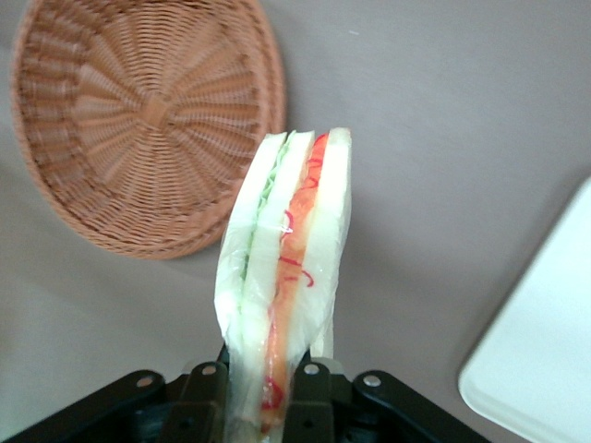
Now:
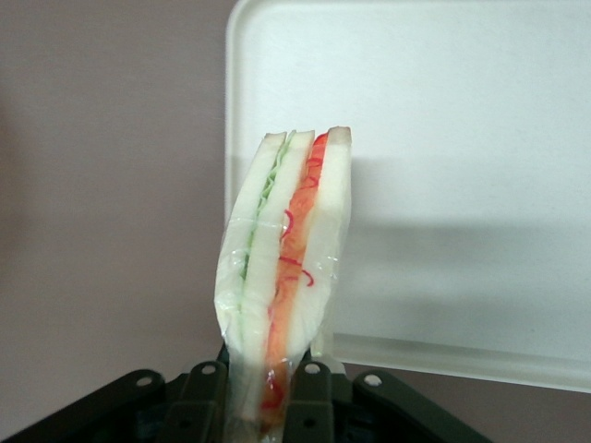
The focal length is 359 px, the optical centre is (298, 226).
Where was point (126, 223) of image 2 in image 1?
[405, 272]
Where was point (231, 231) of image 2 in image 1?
moved
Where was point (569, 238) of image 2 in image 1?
out of view
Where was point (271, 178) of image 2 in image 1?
moved
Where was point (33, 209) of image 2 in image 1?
hidden
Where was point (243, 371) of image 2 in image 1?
moved
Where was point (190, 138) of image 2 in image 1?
[497, 236]
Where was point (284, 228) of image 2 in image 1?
moved
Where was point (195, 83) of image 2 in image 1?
[525, 199]
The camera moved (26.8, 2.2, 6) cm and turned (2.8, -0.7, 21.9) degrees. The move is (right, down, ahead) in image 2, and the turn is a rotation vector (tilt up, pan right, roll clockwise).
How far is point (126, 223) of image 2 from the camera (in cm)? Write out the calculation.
Match in image 1: (405, 272)
Lens distortion: small
Without the rotation = (405, 272) rotated by (-2.8, 0.7, -21.9) degrees = (423, 245)
Disparity in x = 423 − 126 = 297 px
Pixels from centre = 423 − 298 = 125 px
Depth = (focal length × move right − pixels from centre × move ahead) ÷ disparity = (359 × 26.8 − 125 × 6) ÷ 297 = (9621.2 − 750) ÷ 297 = 8871.2 ÷ 297 = 29.9 cm
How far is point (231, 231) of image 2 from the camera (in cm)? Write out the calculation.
Match in image 1: it moved, so can't triangulate
Estimated depth ≈ 15.8 cm
